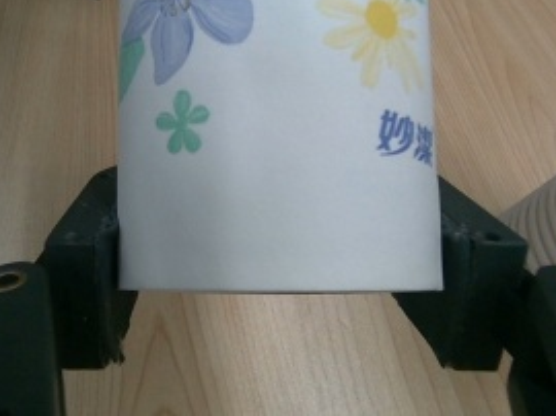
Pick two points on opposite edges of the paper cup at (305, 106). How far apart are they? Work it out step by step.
Real size ≈ 5.1 cm
Edge pixels: (120, 106), (431, 106)
Apparent size = 431 - 120 = 311 px
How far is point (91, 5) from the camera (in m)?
0.275
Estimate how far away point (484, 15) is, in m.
0.315
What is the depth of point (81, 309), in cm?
7.0
